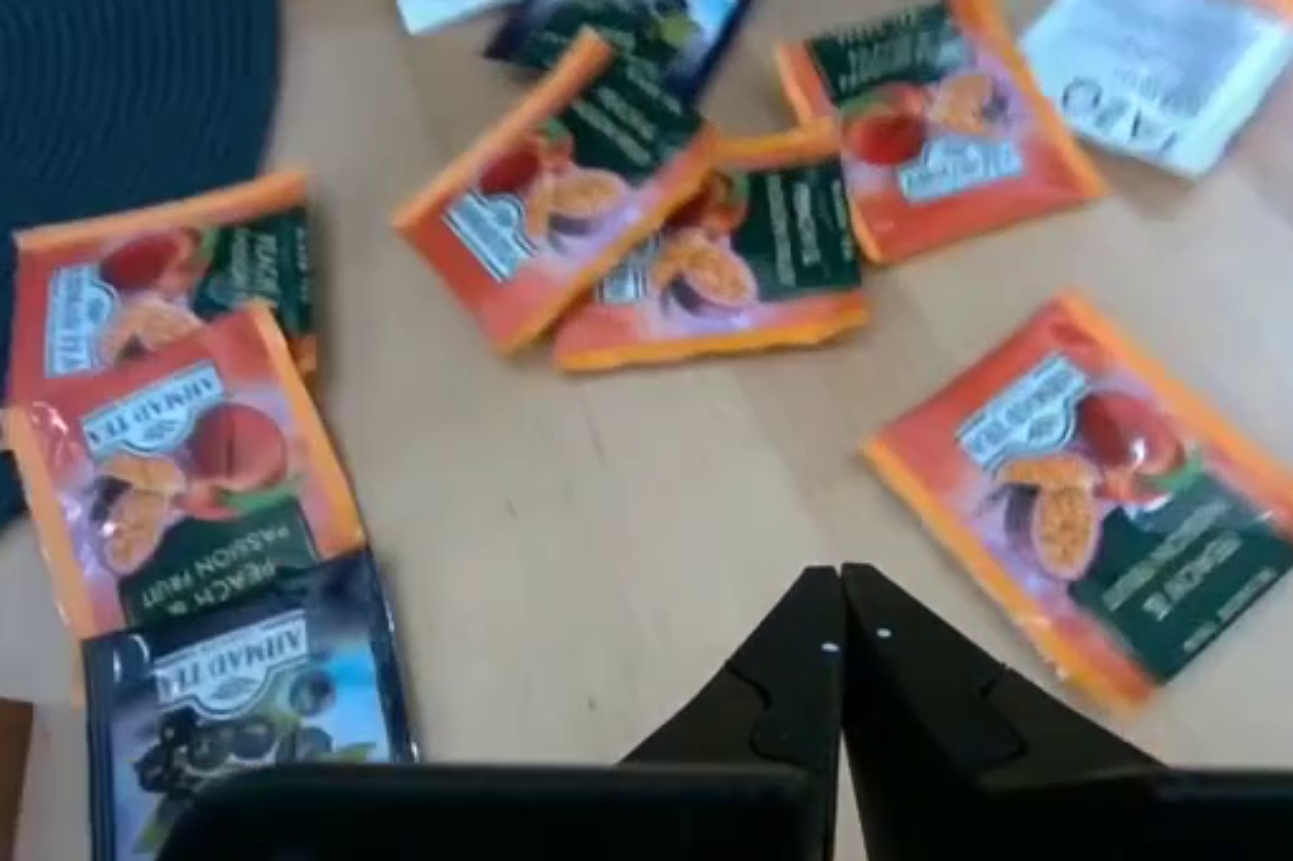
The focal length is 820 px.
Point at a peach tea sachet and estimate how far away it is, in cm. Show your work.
Position in the image: (190, 501)
Edges: (38, 531), (320, 420)
Apparent span = sqrt((320 - 38)^2 + (531 - 420)^2) = 303 px
Real span ≈ 6.7 cm
Depth = focal length * real span / apparent span = 820 * 6.7 / 303 = 18.1 cm
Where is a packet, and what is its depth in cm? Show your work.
Position in the image: (1117, 513)
Edges: (986, 357), (1228, 621)
Apparent span = sqrt((1228 - 986)^2 + (621 - 357)^2) = 358 px
Real span ≈ 7.3 cm
Depth = focal length * real span / apparent span = 820 * 7.3 / 358 = 16.7 cm
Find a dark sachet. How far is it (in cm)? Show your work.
Position in the image: (251, 685)
Edges: (91, 779), (400, 676)
Apparent span = sqrt((400 - 91)^2 + (779 - 676)^2) = 326 px
Real span ≈ 6.4 cm
Depth = focal length * real span / apparent span = 820 * 6.4 / 326 = 16.1 cm
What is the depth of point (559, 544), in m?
0.181
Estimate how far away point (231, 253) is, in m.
0.214
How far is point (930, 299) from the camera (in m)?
0.199
